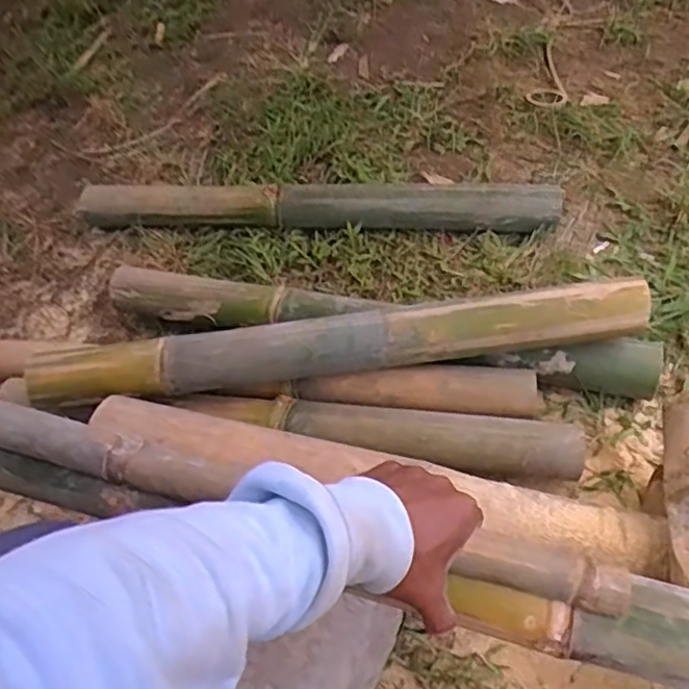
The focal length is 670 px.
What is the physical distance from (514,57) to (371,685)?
98.1cm

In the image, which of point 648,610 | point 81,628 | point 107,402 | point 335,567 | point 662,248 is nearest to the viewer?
point 81,628

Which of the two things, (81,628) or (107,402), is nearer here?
(81,628)

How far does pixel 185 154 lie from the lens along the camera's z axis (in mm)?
1066

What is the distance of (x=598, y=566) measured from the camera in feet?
1.478

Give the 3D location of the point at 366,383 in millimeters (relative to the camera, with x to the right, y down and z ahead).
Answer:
(26, 45, 769)

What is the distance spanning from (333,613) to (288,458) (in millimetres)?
166

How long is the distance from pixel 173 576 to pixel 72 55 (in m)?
1.153

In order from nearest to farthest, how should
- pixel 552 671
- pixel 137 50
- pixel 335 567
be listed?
pixel 335 567
pixel 552 671
pixel 137 50

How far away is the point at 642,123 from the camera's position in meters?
1.076

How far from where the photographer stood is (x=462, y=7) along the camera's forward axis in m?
1.216

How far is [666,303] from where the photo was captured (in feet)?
2.823

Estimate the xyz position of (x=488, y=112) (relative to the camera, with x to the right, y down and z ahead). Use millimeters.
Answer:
(232, -372, 1070)

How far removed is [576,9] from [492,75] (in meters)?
0.284

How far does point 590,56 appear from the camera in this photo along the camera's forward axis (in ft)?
3.817

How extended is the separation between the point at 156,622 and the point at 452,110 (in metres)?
0.969

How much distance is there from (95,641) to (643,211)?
928 millimetres

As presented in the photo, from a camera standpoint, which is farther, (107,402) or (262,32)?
(262,32)

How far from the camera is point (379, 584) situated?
0.419 meters

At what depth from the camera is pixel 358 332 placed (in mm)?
719

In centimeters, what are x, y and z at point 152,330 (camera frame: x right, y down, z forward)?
(-26.2, -1.9, 90.9)

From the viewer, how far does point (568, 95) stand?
1085 mm
